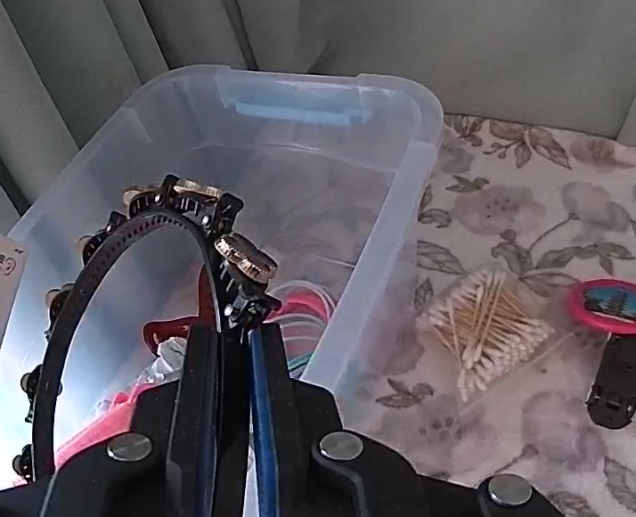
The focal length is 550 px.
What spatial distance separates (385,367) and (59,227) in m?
0.226

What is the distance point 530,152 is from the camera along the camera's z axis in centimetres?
45.4

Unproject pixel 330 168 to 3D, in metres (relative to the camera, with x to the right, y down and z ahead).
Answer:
(0.008, -0.059, 0.355)

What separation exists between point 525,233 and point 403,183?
0.666 ft

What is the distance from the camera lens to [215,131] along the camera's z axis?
0.364 m

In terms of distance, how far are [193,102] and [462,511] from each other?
326 mm

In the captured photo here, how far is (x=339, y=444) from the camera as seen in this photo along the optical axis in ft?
0.278

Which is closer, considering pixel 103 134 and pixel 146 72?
pixel 103 134

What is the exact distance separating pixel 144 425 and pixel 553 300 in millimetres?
336

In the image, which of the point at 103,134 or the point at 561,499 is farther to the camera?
the point at 103,134

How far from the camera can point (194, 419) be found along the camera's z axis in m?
0.090

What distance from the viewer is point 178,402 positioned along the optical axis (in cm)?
9.4

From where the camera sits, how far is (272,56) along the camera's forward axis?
493 mm

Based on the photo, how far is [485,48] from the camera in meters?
0.410

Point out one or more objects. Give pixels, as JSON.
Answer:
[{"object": "black studded headband", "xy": [100, 261]}, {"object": "clear plastic container", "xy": [381, 138]}]

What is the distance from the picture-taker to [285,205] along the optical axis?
0.424 metres

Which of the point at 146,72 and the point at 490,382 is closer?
the point at 490,382

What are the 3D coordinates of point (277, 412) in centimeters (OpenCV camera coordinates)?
(-0.6, 2.7, 9.3)
